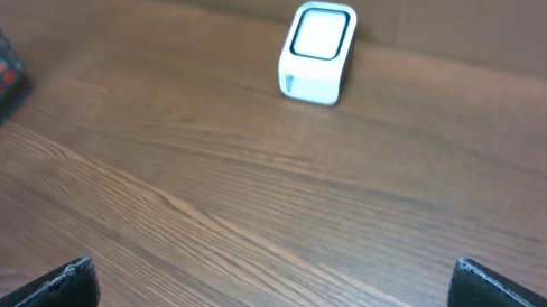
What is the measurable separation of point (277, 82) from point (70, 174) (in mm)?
333

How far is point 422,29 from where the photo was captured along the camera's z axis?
0.549m

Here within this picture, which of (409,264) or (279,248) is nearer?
(409,264)

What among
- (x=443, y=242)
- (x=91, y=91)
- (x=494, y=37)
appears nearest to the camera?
(x=443, y=242)

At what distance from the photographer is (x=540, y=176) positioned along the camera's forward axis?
421 mm

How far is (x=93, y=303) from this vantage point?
0.095 m

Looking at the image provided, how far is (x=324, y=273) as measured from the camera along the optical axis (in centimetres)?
38.8

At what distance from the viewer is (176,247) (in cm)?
42.8

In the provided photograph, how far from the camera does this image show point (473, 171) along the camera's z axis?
1.431 feet

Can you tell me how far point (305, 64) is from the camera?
1.638 feet

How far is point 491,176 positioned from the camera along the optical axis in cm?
42.9

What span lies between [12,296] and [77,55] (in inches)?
28.77

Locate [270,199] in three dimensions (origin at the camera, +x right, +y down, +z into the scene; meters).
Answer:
(-0.003, 0.057, 0.450)

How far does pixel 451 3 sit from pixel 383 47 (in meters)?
0.118

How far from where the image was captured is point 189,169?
1.616 feet

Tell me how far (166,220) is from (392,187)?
0.279m

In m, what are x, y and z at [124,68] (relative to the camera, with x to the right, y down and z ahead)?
(-0.266, -0.152, 0.645)

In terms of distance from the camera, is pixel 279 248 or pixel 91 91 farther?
pixel 91 91

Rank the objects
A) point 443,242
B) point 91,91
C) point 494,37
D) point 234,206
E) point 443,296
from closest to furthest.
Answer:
point 443,296, point 443,242, point 234,206, point 494,37, point 91,91

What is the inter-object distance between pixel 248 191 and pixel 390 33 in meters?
0.348

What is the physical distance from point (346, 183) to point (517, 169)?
201 millimetres

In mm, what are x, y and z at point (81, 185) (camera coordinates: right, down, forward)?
(-266, 44, 501)

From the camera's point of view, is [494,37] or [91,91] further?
[91,91]
